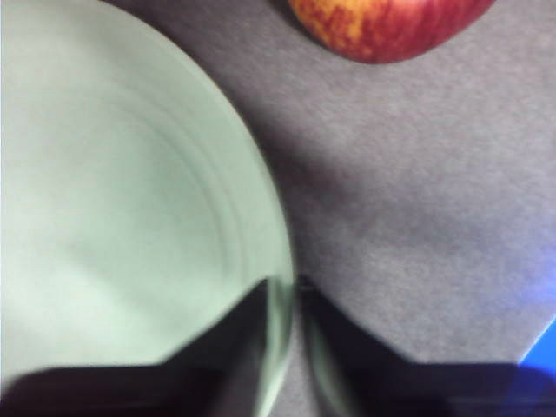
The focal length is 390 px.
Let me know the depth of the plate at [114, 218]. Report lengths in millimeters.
158 mm, roughly.
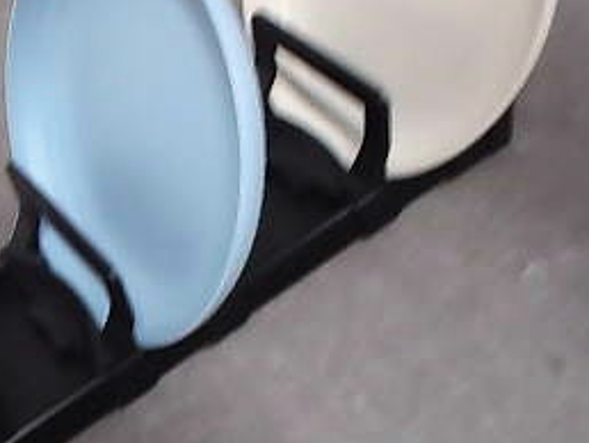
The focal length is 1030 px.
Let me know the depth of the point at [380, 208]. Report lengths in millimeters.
544 mm, roughly.
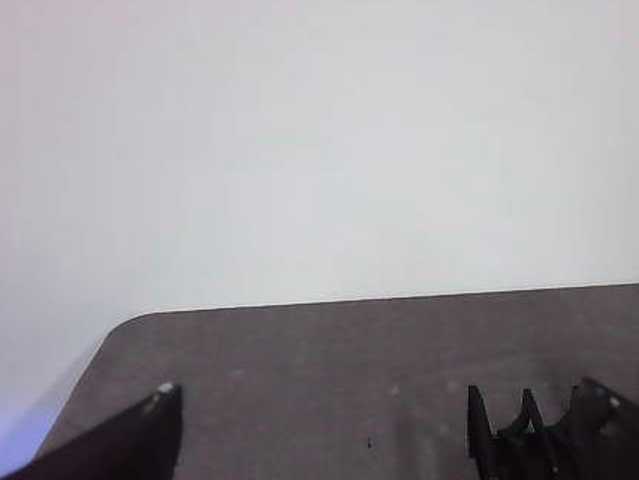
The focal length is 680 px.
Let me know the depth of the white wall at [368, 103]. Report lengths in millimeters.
805 mm, roughly.
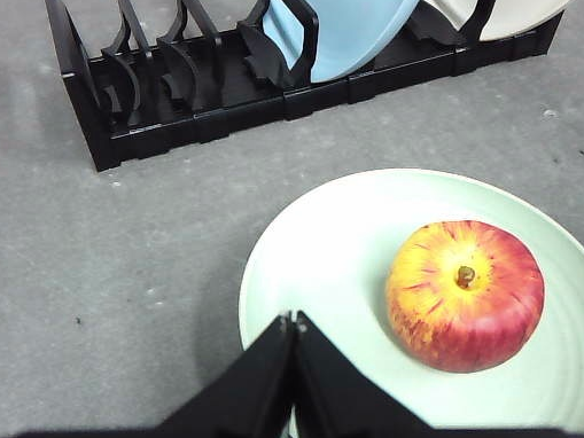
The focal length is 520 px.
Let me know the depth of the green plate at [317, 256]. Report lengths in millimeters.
315 mm, roughly.
